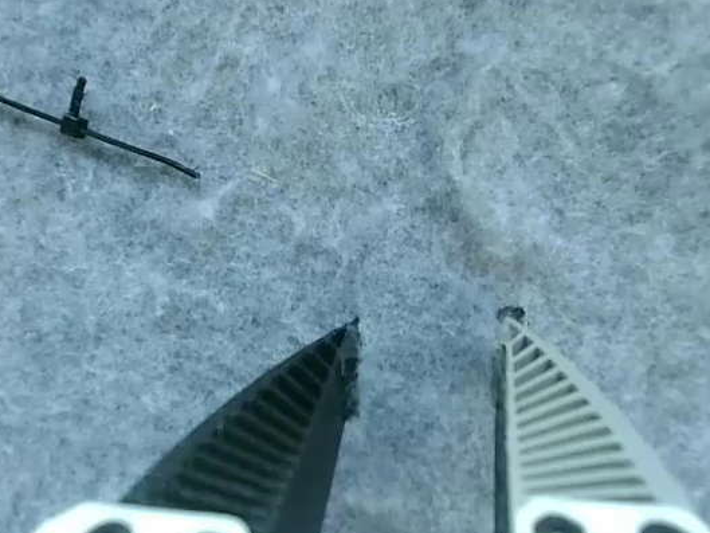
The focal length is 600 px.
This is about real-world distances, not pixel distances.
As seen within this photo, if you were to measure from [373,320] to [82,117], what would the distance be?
0.10 meters

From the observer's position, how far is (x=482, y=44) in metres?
0.15

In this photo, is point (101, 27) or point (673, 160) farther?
point (101, 27)

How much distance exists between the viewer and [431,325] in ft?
0.50

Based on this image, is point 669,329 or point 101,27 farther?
point 101,27

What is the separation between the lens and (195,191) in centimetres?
16.1

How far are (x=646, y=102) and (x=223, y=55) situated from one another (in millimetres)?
109

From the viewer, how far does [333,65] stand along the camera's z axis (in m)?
0.16

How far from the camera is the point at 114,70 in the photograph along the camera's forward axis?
16.7 centimetres

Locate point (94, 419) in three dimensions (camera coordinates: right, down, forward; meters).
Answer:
(-0.068, 0.040, 0.162)

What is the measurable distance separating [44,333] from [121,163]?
0.163 feet

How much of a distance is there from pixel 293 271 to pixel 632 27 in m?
0.10

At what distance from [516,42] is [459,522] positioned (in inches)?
4.76

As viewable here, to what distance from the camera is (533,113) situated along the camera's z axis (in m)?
0.15

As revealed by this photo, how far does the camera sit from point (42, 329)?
0.17 m

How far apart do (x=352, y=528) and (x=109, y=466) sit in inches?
2.54

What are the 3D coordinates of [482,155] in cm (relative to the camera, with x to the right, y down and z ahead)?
(3.2, -2.8, 15.2)

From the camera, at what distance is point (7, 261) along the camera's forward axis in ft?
0.56

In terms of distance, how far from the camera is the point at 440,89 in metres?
0.15

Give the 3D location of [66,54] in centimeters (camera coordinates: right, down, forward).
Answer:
(-8.0, -5.9, 17.0)
